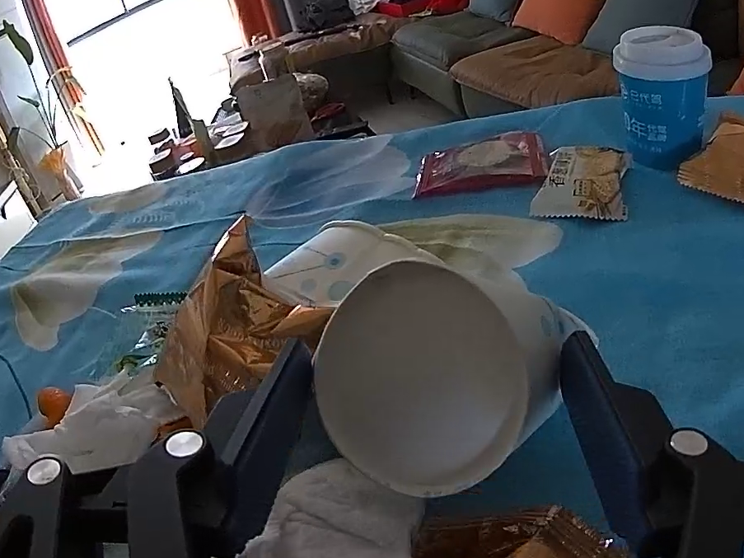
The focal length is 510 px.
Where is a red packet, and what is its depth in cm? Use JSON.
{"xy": [484, 161], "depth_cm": 30.9}
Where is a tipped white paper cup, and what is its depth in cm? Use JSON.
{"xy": [430, 368], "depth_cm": 10.3}
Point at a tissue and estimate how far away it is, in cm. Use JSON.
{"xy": [329, 540], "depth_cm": 10.8}
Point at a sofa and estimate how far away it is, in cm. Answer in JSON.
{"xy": [718, 11], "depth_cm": 110.8}
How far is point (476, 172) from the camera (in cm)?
30.1
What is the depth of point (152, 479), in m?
0.060
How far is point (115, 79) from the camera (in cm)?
328.9
